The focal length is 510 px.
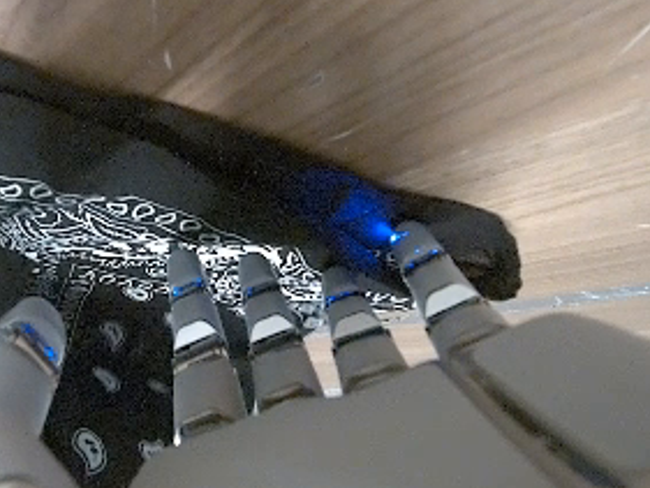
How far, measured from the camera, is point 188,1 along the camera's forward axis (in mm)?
105

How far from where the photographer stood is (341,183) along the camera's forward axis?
0.514ft

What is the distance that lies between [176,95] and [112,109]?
1.8 cm

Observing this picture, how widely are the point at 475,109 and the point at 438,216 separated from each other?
42 millimetres

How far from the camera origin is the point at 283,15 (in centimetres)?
11.1

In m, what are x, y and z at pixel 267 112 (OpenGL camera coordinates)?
(-0.017, 0.033, -0.141)

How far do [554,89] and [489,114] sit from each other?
1.4 centimetres

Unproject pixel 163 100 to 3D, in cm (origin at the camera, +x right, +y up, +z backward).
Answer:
(-4.3, 3.5, -13.3)

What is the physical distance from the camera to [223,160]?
0.477 ft

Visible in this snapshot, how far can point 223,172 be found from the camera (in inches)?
5.67

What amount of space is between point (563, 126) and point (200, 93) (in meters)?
0.095

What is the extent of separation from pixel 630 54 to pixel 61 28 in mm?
123

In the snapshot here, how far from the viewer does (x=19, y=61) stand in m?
0.114

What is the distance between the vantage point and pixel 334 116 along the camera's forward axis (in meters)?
0.145

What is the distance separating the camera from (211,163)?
0.143 m

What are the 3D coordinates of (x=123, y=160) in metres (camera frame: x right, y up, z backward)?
(-0.054, 0.021, -0.131)

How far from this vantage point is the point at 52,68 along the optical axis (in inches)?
4.64

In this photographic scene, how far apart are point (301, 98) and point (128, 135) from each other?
4.6 cm
